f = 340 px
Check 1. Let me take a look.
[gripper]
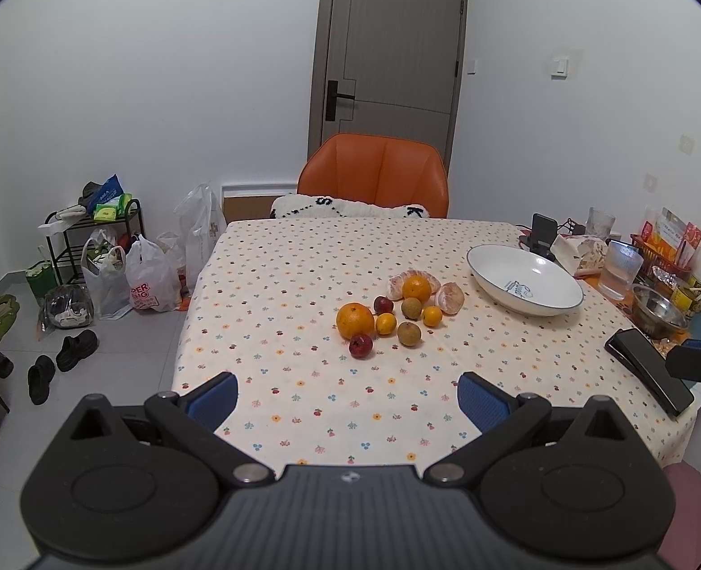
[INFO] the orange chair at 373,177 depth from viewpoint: 1040 mm.
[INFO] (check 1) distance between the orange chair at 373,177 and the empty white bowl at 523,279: 656 mm.
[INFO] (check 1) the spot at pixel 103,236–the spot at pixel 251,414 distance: 1746 mm.
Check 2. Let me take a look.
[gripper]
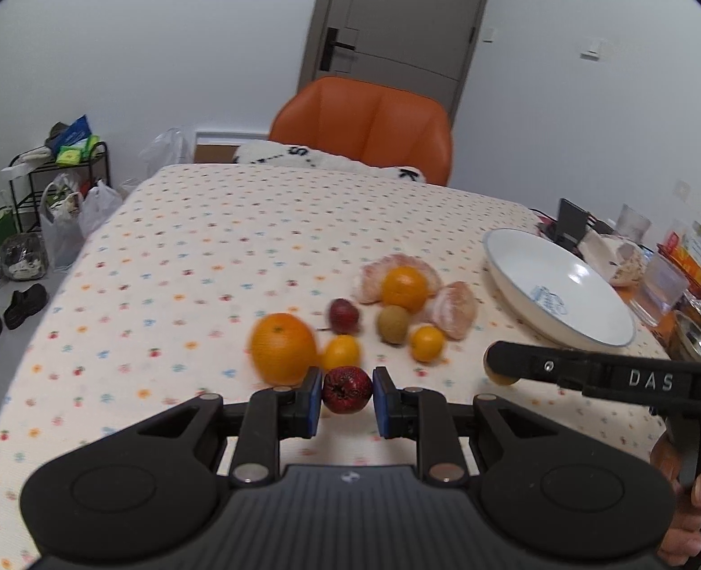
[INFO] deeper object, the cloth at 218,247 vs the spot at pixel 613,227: The spot at pixel 613,227.
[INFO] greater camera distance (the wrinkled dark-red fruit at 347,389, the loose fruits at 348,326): The loose fruits.
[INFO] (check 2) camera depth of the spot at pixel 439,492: 52 mm.
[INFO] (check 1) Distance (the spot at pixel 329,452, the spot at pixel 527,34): 1753 mm.
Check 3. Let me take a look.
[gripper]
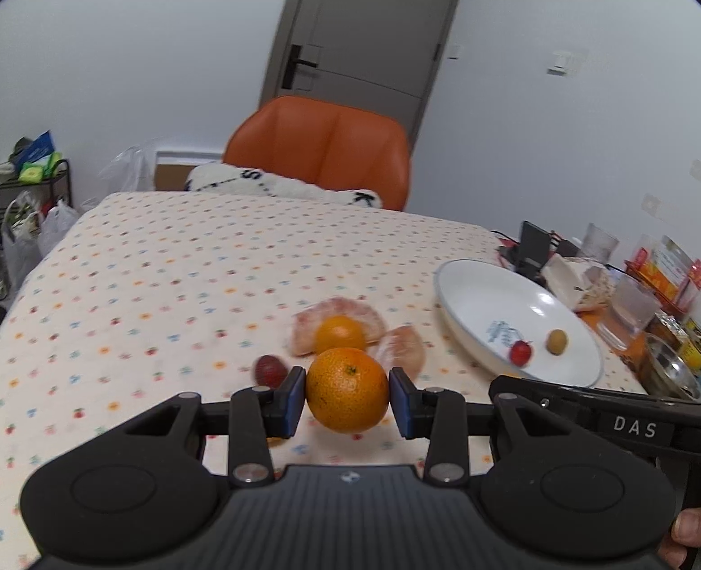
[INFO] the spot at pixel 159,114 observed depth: 1262 mm.
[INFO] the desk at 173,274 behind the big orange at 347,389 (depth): 148 mm.
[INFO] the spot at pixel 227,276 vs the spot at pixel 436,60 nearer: The spot at pixel 227,276.
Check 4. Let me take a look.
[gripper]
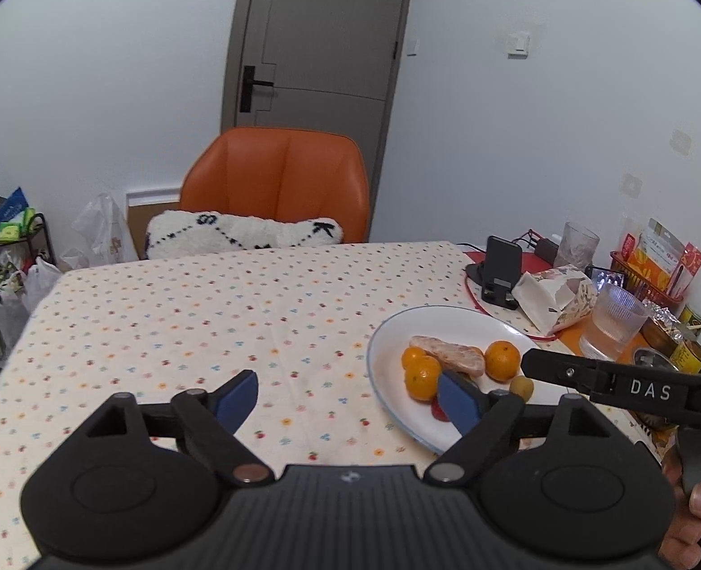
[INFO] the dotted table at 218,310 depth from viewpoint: 364 mm.
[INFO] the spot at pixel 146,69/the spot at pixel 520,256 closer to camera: The spot at pixel 520,256.
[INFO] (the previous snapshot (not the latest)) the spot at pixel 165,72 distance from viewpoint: 1155 mm.
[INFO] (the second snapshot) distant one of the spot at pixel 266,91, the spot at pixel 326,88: The spot at pixel 266,91.
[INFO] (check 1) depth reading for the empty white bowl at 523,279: 523 mm.
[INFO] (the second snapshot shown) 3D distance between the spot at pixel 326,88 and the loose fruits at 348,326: 789 mm.
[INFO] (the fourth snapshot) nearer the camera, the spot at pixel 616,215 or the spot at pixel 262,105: The spot at pixel 616,215.
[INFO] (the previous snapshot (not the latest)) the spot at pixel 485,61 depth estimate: 1198 mm.
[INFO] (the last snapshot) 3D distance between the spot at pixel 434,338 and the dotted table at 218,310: 242 mm.
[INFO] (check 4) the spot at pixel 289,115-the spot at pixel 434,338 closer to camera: The spot at pixel 434,338.
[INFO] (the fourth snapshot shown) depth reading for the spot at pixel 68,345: 263 mm.
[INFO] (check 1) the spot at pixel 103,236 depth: 1429 mm.
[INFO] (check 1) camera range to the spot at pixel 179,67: 1329 mm.
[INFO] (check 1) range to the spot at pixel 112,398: 1033 mm.
